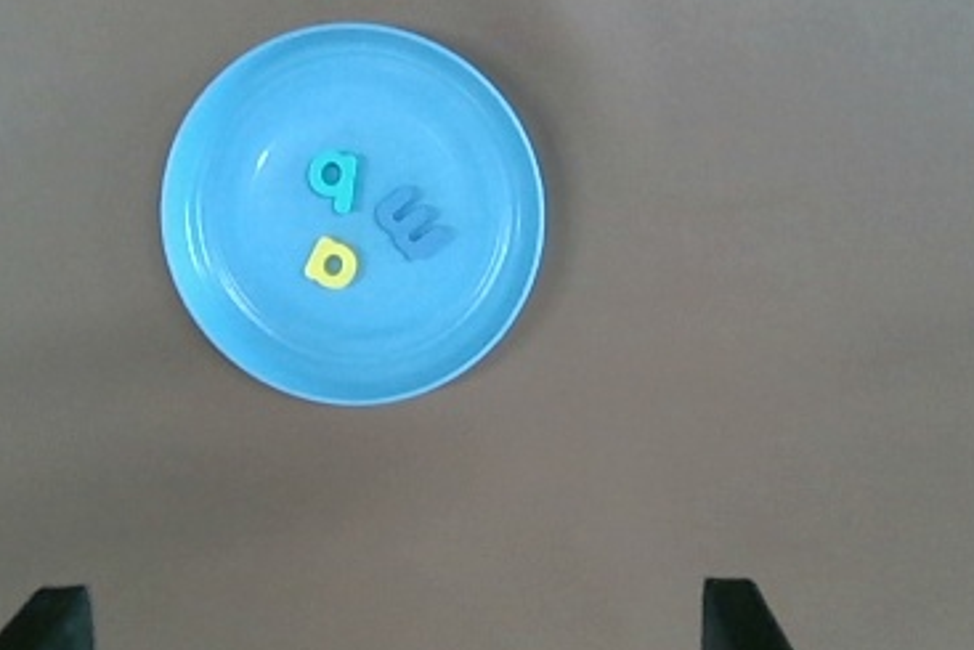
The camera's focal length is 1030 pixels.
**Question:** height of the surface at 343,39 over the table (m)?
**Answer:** Its height is 0.017m.

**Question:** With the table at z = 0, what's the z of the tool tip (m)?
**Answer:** The tips are 0.392m up.

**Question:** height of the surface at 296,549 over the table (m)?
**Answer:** Its height is 0.000m.

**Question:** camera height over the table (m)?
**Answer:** It's 0.549m up.

